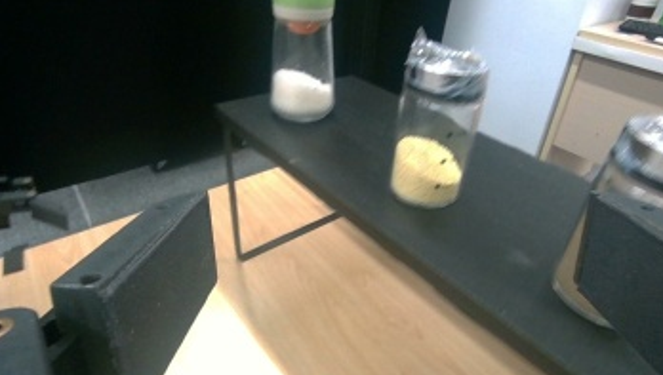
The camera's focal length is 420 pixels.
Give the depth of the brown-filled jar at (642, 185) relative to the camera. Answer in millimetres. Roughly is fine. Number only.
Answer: 185
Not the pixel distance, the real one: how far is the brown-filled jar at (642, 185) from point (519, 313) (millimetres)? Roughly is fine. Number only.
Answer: 89
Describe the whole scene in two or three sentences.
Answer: A low black rack stands on a light wooden surface and holds three clear containers: one with white contents and a green top, one with yellow grains, and one partly hidden at the right with brownish contents. Dark gripper fingers reach in from the lower left and the right edge. Behind are a dark area, a grey floor, and a pale panel beside what looks like a wooden counter or cabinet.
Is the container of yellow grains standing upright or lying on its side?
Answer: It is standing upright.
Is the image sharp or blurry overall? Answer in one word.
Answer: Blurry
